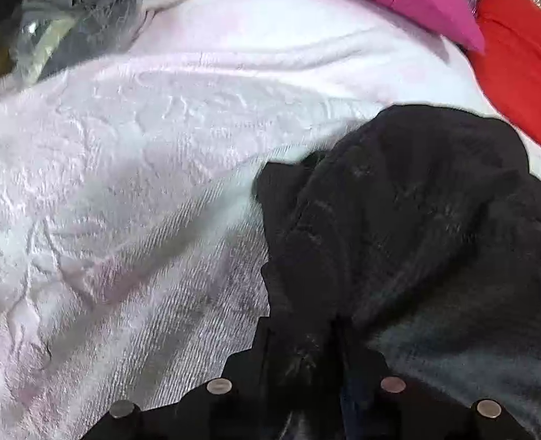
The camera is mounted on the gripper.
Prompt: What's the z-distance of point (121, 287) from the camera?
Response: Point (121, 287) sits about 7.1 inches away.

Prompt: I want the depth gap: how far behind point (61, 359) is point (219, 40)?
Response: Point (219, 40) is farther by 7.4 inches.

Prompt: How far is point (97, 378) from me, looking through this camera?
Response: Somewhere near 5.8 inches.

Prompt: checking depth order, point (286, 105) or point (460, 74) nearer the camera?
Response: Closer: point (286, 105)

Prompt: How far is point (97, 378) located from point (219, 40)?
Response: About 14.2 inches apart.

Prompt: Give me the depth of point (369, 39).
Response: It's 13.0 inches away.

